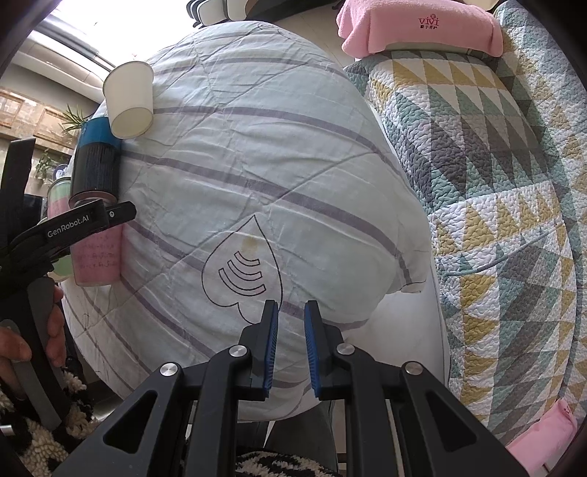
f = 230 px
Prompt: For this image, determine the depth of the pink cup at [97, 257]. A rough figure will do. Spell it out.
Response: Six inches.

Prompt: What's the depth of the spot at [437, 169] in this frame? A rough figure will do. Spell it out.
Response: Seventeen inches.

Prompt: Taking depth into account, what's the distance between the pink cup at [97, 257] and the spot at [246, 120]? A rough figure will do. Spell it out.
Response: Seven inches.

